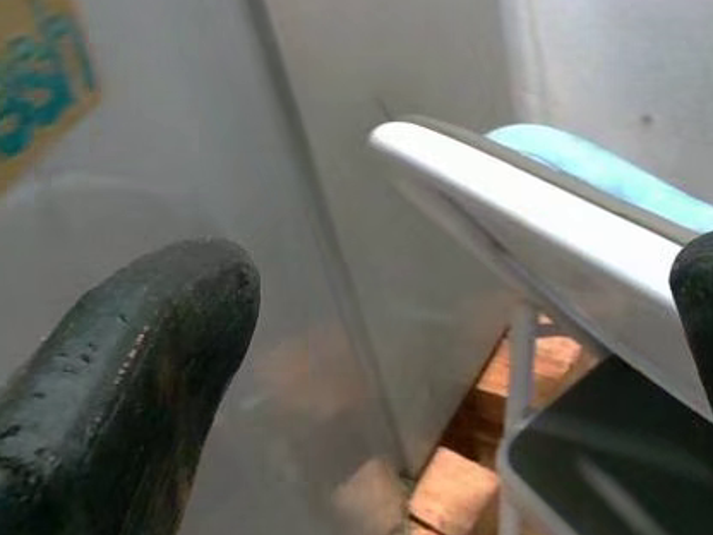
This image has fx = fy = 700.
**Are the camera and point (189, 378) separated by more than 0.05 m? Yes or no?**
Yes.

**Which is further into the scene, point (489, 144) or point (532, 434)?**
Point (532, 434).

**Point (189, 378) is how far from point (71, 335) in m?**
Approximately 0.014 m.

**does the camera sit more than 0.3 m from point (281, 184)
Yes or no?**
Yes.

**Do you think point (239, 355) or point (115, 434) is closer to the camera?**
Point (115, 434).

